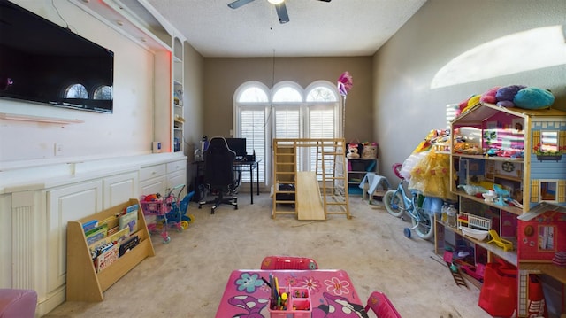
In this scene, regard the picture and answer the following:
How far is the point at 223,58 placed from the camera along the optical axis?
5172 millimetres

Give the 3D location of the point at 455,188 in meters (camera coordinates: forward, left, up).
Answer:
(2.09, -1.58, -0.27)

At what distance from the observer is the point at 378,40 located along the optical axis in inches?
169

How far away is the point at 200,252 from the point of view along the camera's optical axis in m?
2.41

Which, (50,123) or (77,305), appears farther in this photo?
(50,123)

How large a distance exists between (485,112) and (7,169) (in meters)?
3.70

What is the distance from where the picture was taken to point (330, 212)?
3.65 m

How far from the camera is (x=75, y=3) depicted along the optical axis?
2.23 m

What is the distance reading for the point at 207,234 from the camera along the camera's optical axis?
288cm

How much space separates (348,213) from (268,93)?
3.20 m

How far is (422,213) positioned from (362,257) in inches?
40.4

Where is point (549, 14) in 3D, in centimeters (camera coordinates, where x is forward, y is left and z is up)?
(162, -190, 103)

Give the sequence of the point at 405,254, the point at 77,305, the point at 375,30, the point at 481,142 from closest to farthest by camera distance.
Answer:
the point at 77,305
the point at 481,142
the point at 405,254
the point at 375,30

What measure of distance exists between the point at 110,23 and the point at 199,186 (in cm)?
276

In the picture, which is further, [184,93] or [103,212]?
[184,93]

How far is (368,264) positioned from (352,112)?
3.72 meters

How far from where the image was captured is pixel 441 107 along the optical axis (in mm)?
2807

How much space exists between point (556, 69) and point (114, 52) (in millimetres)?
4190

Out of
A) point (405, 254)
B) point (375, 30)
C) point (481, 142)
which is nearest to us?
point (481, 142)

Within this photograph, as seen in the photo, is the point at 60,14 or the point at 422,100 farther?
the point at 422,100

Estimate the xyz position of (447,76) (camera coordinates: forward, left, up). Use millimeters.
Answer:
(2699, -1950, 978)

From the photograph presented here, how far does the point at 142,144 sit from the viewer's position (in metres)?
3.38

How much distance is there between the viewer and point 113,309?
1574 millimetres
